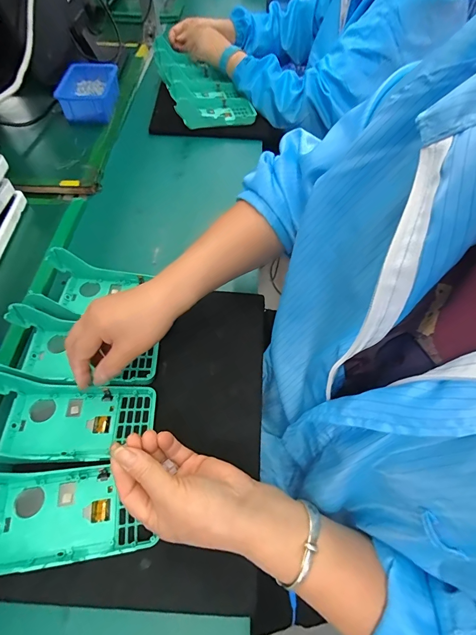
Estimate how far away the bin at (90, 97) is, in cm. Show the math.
Edge pixels: (53, 93), (119, 93)
Actual size ≈ 13.5 cm
Apparent size = 119 - 53 = 66 px
Focal length ≈ 340 px
Distance = focal length · actual size / apparent size = 340 · 13.5 / 66 = 69.5 cm
